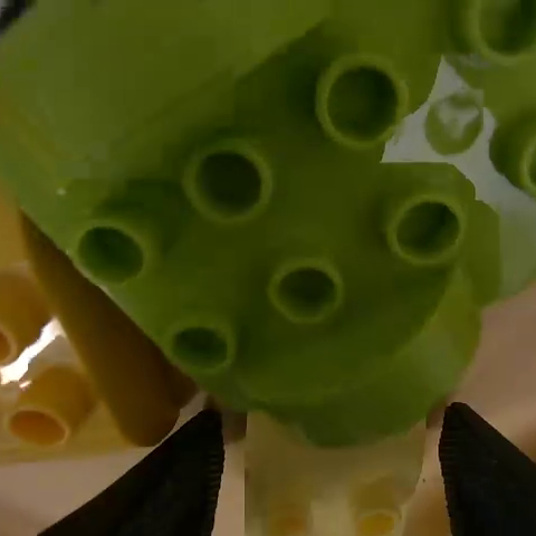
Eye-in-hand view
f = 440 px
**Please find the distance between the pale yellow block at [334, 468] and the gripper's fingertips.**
roughly 1.0 cm

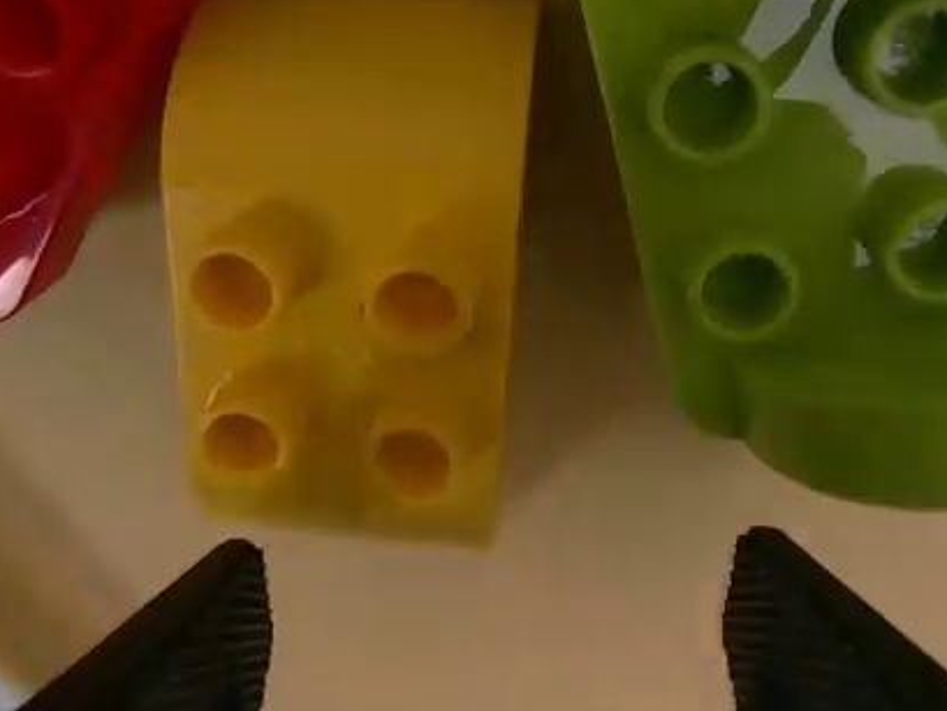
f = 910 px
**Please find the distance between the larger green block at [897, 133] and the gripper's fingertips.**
roughly 5.9 cm

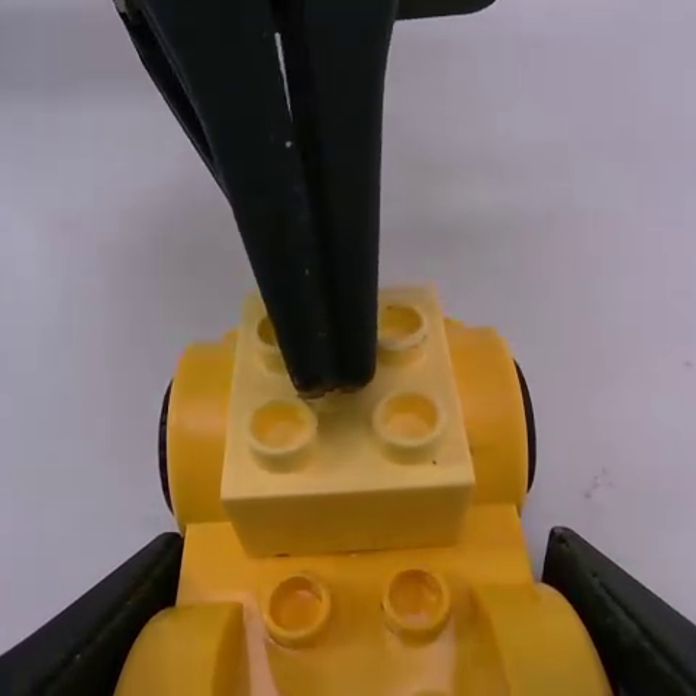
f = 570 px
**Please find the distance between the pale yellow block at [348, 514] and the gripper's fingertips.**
roughly 2.0 cm

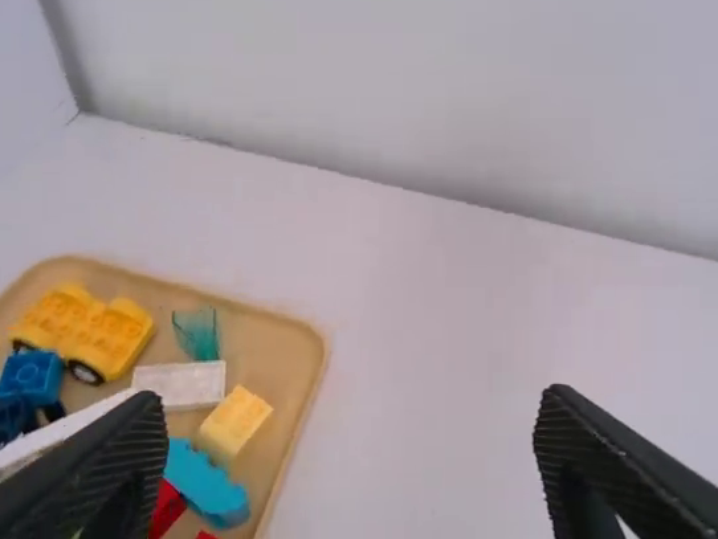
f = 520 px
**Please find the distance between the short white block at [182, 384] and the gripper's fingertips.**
roughly 30.4 cm

